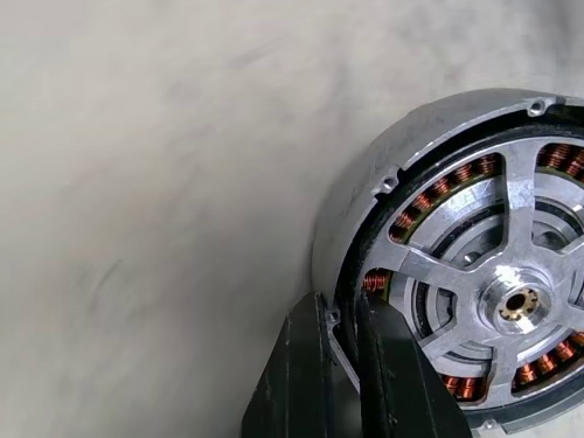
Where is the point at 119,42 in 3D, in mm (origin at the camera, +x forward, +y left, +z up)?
(97, 36, 37)

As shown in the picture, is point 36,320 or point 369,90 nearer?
point 36,320

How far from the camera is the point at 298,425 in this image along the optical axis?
62 mm

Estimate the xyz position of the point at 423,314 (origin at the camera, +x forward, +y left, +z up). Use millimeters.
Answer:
(101, -29, -21)

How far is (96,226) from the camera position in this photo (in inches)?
3.61

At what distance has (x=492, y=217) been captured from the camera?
94 millimetres

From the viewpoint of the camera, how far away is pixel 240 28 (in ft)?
0.352

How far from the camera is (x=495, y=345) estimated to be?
0.334 ft

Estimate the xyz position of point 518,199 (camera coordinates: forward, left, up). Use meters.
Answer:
(0.091, -0.044, 0.004)

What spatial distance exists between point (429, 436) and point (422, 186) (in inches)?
1.78

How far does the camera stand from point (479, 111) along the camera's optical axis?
0.089m

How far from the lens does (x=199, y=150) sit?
10.3 centimetres

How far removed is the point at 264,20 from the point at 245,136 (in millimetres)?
28

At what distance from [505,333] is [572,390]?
0.098 feet

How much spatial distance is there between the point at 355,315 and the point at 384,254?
1.4 cm

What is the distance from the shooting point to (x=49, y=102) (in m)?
0.090

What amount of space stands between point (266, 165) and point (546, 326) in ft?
0.240

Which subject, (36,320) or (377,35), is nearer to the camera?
(36,320)

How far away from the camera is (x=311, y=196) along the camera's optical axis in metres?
0.114
